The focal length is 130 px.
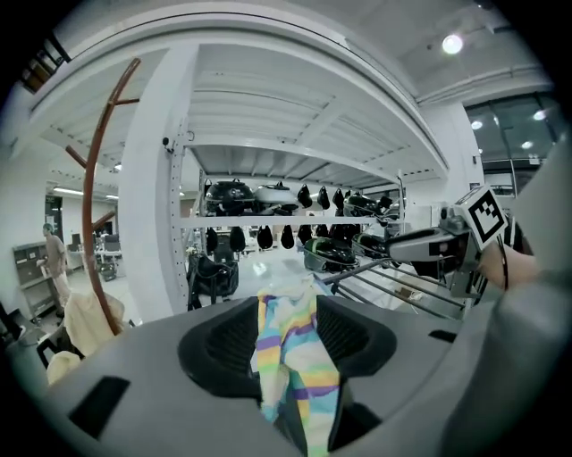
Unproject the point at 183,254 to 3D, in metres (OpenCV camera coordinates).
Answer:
(-0.517, 0.127, 0.599)

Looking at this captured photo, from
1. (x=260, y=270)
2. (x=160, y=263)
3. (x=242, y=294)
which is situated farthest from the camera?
(x=260, y=270)

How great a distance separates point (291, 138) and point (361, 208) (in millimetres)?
1850

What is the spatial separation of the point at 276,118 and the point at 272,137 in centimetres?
48.9

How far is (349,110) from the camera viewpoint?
1.389m

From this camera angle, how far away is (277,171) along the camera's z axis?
1198 mm

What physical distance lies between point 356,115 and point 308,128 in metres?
0.739

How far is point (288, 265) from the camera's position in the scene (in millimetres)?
1198

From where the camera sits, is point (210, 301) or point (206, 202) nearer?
point (210, 301)

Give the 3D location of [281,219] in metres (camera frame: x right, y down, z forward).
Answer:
(-0.018, -0.062, 0.754)

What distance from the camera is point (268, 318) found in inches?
11.96

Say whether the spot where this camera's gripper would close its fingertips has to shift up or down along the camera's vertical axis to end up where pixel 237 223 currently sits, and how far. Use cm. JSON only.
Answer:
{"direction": "up", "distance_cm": 8.8}

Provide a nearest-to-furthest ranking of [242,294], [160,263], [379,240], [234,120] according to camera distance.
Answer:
[160,263] → [242,294] → [379,240] → [234,120]

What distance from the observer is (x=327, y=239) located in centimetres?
110.3

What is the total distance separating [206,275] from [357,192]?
201.9 centimetres

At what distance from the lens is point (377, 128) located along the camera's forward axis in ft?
5.467

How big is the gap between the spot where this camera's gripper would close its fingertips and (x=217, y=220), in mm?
638

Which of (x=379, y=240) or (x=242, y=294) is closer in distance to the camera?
(x=242, y=294)

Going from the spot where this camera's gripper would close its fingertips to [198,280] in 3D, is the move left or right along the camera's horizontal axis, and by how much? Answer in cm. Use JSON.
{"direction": "left", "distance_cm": 44.3}

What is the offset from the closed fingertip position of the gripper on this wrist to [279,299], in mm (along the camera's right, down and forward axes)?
(-22, 147, 257)

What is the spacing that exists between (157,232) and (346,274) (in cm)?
82.4

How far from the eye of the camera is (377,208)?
1.101 m

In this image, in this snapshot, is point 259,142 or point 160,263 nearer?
point 160,263

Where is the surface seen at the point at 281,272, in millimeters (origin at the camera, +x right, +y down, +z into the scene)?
(-18, 336, 1041)

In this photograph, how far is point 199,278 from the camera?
0.596 m

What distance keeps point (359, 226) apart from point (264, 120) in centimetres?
208.7

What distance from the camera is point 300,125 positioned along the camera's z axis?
1803 millimetres
